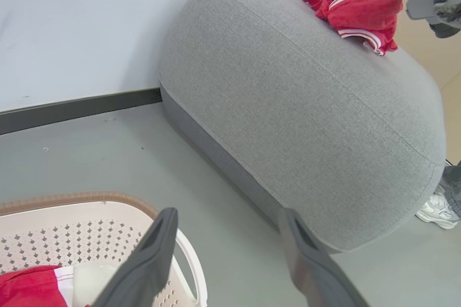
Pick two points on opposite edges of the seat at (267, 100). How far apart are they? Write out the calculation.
True size ≈ 54.4 cm
Edge pixels: (161, 47), (436, 185)
Size in the image = √((436 − 161)² + (185 − 47)²) = 308 px
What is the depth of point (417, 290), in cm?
70.1
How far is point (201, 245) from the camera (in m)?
0.484
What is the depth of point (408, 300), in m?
0.657
